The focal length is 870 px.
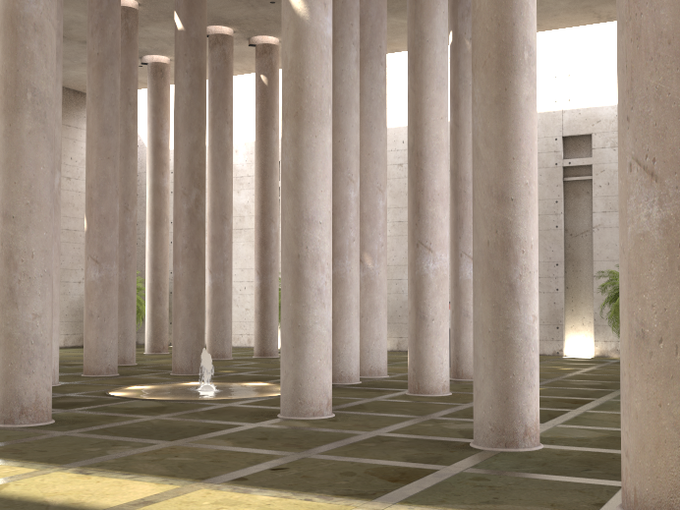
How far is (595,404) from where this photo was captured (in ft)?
48.7

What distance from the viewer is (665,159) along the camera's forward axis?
22.6 ft

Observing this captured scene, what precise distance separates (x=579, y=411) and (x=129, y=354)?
48.5 ft

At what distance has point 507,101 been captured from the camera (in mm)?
10379

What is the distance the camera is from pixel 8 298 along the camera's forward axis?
12.5 meters

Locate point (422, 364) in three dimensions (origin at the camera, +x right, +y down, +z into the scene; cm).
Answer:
(155, 206, 1638)

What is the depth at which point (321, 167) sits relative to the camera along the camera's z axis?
1338cm

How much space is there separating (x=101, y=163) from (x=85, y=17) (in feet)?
25.8

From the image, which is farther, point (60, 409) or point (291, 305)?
point (60, 409)

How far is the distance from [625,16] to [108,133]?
1636 cm

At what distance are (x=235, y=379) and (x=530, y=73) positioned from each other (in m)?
11.7

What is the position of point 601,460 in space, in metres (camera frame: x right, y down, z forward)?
(2.89, 2.27, 9.50)

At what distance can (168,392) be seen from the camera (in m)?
17.2

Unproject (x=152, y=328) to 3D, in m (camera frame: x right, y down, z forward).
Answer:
(-6.54, 2.58, 30.63)

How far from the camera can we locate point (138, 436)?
37.4 ft

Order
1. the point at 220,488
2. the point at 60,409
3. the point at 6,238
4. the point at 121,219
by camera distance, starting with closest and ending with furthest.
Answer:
1. the point at 220,488
2. the point at 6,238
3. the point at 60,409
4. the point at 121,219

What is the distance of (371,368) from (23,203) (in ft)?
32.9

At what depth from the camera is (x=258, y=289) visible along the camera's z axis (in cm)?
2845

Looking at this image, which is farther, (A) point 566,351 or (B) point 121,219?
(A) point 566,351

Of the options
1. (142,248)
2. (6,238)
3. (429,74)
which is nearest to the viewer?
(6,238)

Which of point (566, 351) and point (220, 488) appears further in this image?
point (566, 351)

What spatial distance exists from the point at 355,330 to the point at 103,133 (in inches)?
314

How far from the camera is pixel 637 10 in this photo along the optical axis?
7085 millimetres
